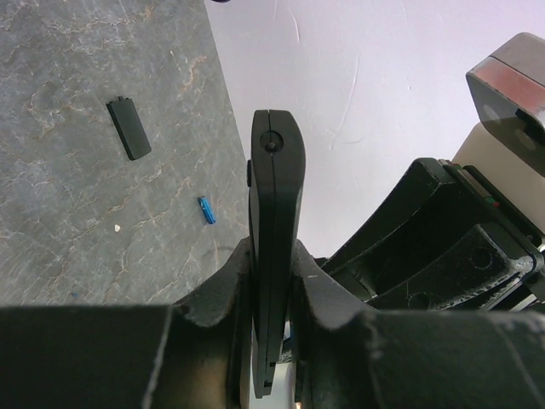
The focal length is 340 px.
So how far away from us is pixel x=169, y=141 in this picture?
A) 9.0 centimetres B) 19.2 centimetres C) 40.7 centimetres
C) 40.7 centimetres
Give me the depth of pixel x=361, y=135.
A) 49.6 centimetres B) 72.7 centimetres
B) 72.7 centimetres
Estimate the distance from the camera to pixel x=77, y=226.
A) 48.3 centimetres B) 187.8 centimetres C) 24.5 centimetres D) 95.3 centimetres
C) 24.5 centimetres
What distance separates pixel x=413, y=123 from the camera?
A) 34.0 centimetres B) 16.4 centimetres C) 146.5 centimetres D) 70.6 centimetres
D) 70.6 centimetres
How far is pixel x=430, y=204 from me, looking through this camera?
A) 9.4 centimetres B) 16.0 centimetres
B) 16.0 centimetres
